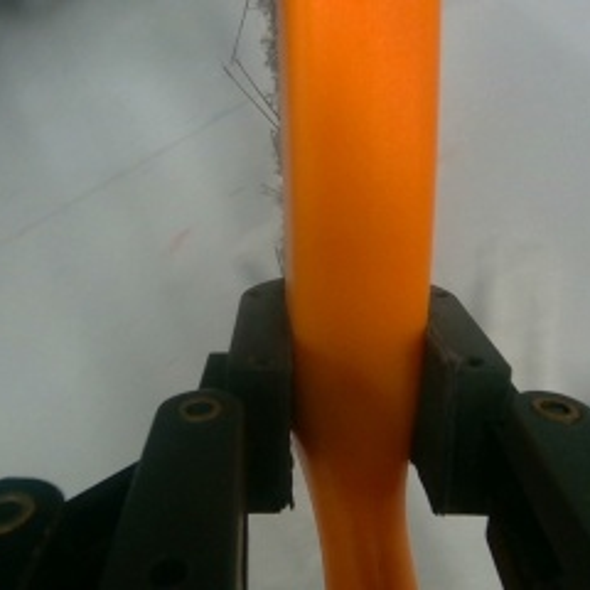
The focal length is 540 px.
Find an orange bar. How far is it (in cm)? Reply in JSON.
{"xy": [357, 43], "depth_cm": 7.2}
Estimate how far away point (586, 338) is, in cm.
17.7
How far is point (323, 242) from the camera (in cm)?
8.0
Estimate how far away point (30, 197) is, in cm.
23.1
